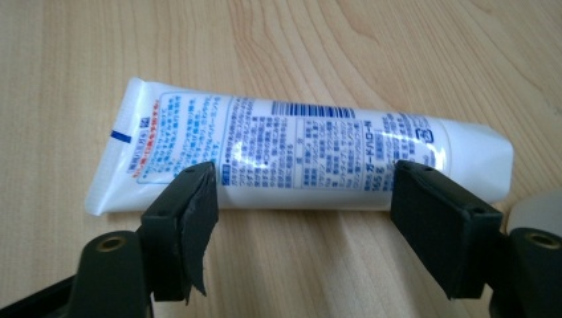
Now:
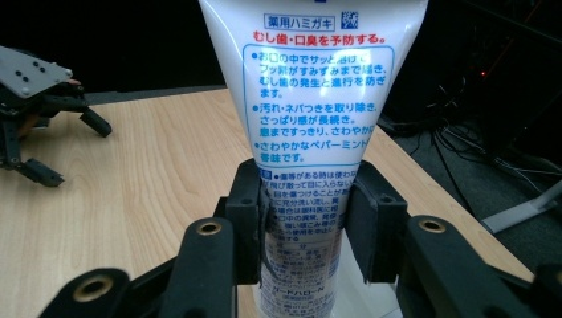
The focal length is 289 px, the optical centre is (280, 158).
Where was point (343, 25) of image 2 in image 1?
moved
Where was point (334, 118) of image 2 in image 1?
moved
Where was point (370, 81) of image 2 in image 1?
moved
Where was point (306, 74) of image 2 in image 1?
moved
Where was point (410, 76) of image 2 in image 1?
out of view
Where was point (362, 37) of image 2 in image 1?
moved
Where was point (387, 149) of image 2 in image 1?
out of view
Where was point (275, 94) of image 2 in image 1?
moved
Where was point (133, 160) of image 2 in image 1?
out of view
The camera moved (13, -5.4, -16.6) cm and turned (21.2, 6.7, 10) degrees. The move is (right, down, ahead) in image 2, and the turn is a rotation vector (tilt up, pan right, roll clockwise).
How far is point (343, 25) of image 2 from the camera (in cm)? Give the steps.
Same point in image 1: it moved, so can't triangulate
Estimated depth ~ 6.8 cm
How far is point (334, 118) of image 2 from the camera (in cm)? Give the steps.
Same point in image 1: it moved, so can't triangulate
Estimated depth ~ 7.6 cm
